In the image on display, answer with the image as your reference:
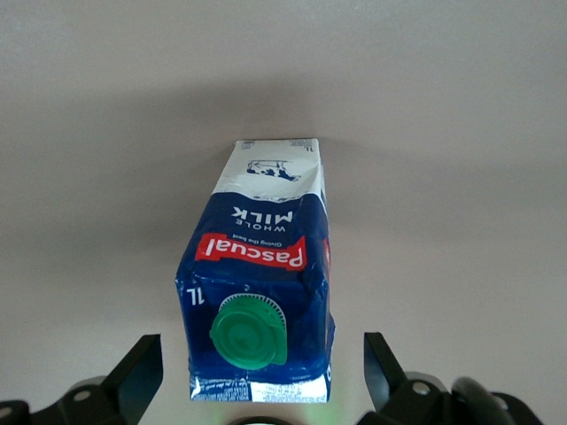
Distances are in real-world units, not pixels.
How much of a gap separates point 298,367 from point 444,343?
0.345 m

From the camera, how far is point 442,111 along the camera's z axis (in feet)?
0.978

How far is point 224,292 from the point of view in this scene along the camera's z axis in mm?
154

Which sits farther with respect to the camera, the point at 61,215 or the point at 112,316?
the point at 112,316

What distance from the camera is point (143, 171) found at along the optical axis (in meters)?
0.329

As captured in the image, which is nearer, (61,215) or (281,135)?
(281,135)

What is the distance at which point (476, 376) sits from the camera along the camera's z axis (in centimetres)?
45.4

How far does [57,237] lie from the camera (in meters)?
0.366

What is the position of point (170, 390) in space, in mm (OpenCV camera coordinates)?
(-161, 248, 478)

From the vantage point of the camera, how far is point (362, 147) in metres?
0.315

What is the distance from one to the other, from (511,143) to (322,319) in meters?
0.269

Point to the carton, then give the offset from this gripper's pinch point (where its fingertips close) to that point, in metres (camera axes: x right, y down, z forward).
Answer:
(261, 257), offset (-0.001, -0.039, 0.004)

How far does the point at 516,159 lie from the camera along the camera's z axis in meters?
0.316

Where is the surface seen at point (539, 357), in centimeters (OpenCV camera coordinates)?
(32.6, 18.4, 43.4)

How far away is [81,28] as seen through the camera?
0.274 m

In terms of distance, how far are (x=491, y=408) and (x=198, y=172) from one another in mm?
290

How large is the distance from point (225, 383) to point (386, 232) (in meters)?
0.241

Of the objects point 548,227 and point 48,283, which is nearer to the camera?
point 548,227
